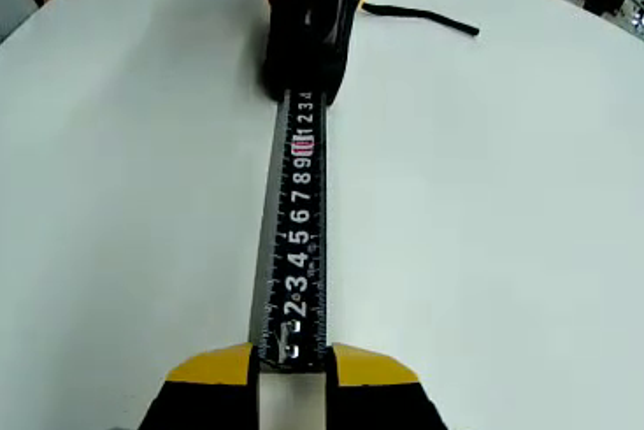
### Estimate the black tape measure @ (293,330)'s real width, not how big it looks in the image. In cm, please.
2.3

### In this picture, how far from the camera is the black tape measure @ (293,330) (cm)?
12.3

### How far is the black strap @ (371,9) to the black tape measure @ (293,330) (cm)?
27.1

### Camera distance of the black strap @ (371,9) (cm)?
29.6

